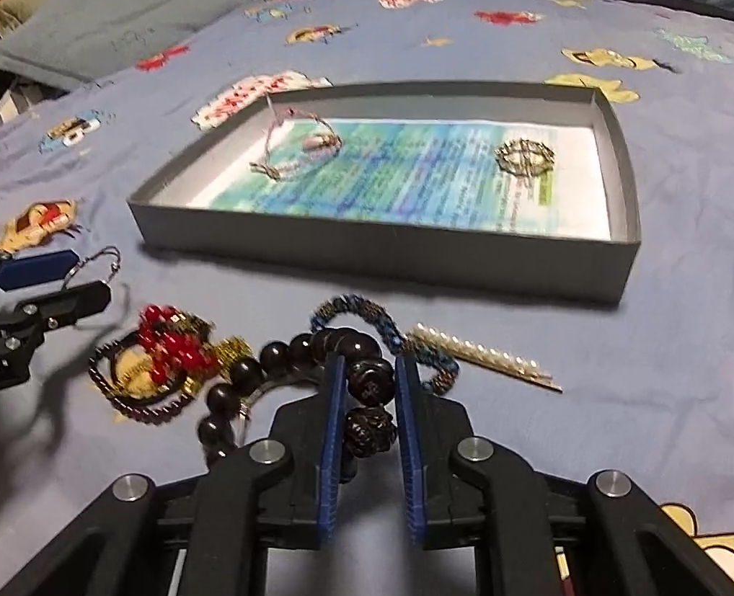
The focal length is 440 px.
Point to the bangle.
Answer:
(92,264)

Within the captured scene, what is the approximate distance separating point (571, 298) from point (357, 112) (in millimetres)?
254

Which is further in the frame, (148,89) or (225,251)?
(148,89)

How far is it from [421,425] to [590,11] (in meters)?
0.909

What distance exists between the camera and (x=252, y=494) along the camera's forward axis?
0.226 feet

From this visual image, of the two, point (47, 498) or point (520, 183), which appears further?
point (520, 183)

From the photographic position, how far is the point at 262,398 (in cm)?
17.5

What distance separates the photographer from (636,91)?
1.139 ft

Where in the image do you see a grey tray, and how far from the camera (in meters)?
[371,256], 0.205 meters

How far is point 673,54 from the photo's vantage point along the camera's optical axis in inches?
17.42

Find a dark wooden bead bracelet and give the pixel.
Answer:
(342, 346)

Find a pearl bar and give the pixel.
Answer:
(479, 357)

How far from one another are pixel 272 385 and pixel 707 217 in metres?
0.255

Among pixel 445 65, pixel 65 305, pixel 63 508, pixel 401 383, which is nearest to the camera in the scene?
pixel 401 383

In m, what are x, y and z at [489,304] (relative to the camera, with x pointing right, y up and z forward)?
(0.054, -0.003, 0.190)

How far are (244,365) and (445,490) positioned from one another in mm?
112

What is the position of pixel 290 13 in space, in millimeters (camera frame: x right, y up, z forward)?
(-171, 623, 822)

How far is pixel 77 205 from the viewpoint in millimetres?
346

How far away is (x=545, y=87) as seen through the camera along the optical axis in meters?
0.285

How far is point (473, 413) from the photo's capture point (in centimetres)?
15.4

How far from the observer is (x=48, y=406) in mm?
187
